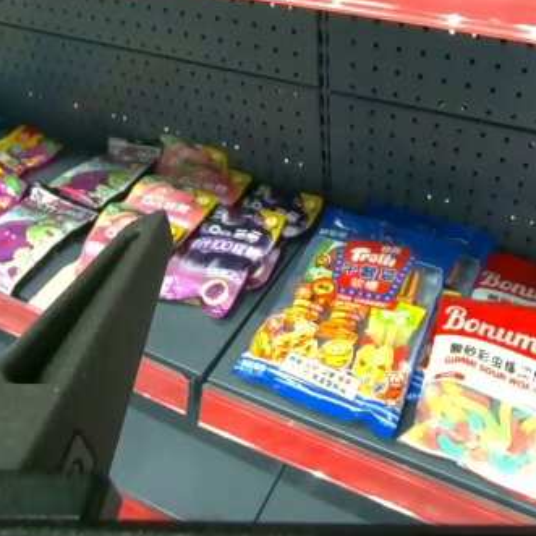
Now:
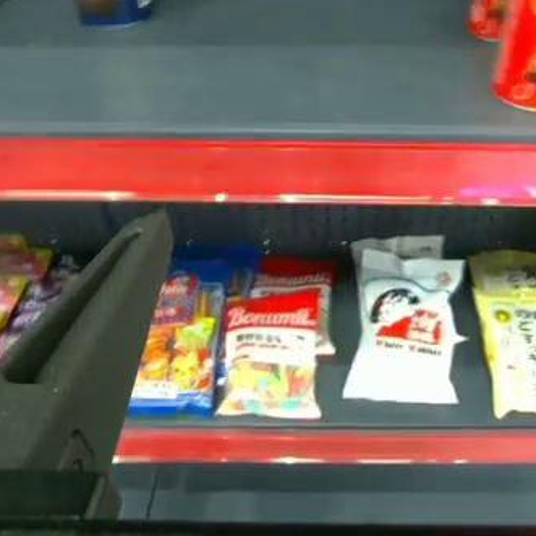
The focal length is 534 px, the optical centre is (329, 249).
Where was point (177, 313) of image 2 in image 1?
[379, 289]
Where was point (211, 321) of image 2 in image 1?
[419, 313]
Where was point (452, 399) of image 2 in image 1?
out of view
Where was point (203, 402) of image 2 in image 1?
[388, 419]
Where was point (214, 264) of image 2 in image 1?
[435, 242]
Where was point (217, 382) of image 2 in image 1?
[408, 398]
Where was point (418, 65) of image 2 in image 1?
out of view
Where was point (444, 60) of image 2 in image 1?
out of view
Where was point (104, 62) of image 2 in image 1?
out of view
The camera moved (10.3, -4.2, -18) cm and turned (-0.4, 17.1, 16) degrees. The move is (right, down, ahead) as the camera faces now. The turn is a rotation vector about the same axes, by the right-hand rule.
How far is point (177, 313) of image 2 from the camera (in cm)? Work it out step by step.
Match in image 1: (379, 289)
Lens distortion: small
With the camera's turn undone = (379, 289) rotated by (0.4, -17.1, -16) degrees = (229, 293)
Parallax in x = 229 - 177 = 52 px
Pixels from centre = 229 - 329 = -100 px
Depth = (focal length * move right - pixels from centre * move ahead) / parallax = (534 * 10.3 - (-100) * (-18)) / 52 = (5500.2 - 1800) / 52 = 3700.2 / 52 = 71.2 cm
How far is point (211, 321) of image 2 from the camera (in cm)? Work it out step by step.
Match in image 1: (419, 313)
Lens distortion: small
With the camera's turn undone = (419, 313) rotated by (0.4, -17.1, -16) degrees = (274, 304)
Parallax in x = 274 - 211 = 63 px
Pixels from centre = 274 - 329 = -55 px
Depth = (focal length * move right - pixels from centre * move ahead) / parallax = (534 * 10.3 - (-55) * (-18)) / 63 = (5500.2 - 990) / 63 = 4510.2 / 63 = 71.6 cm
